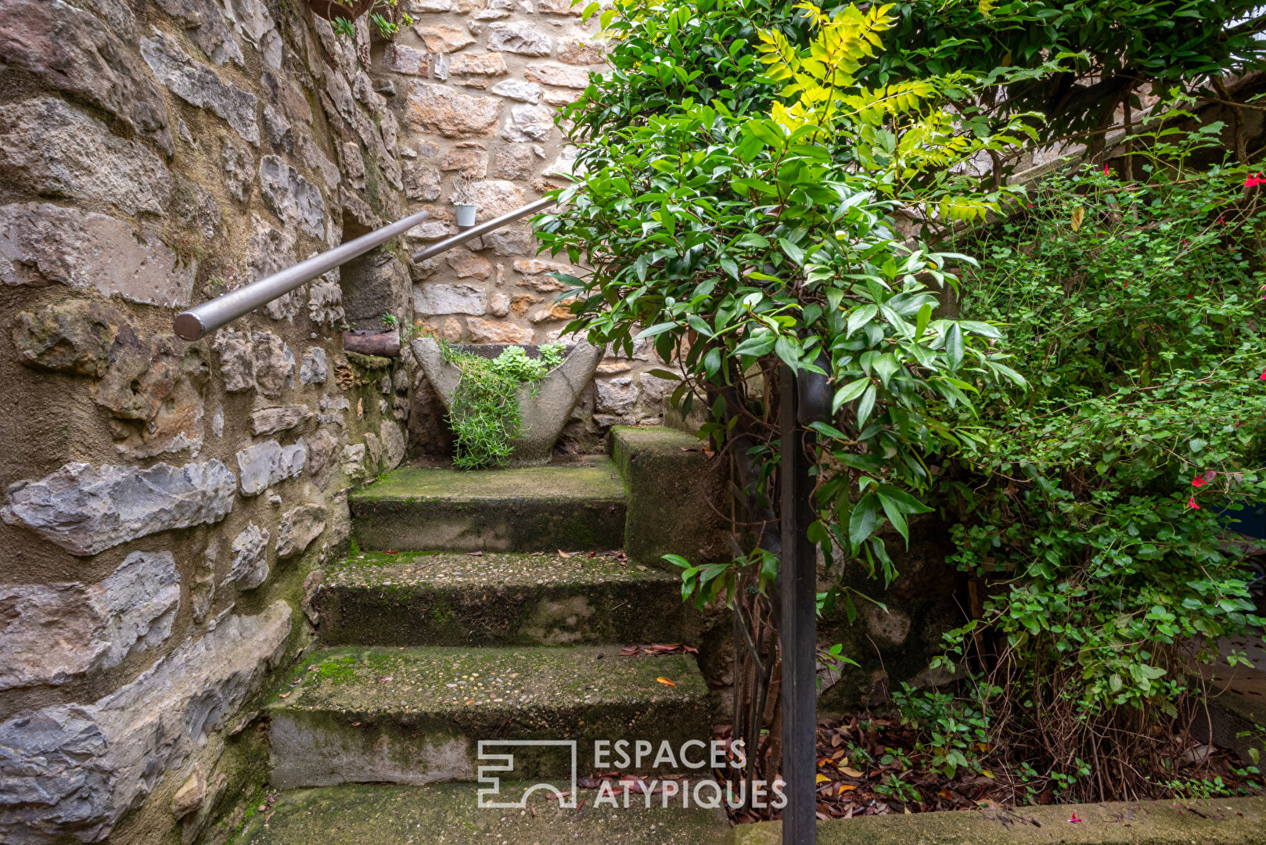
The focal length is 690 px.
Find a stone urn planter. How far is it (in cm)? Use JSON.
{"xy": [533, 398], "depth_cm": 224.3}
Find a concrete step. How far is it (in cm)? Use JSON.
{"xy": [471, 711], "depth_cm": 132.7}
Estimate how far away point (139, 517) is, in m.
1.048
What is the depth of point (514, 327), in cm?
266.0
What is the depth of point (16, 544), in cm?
95.0
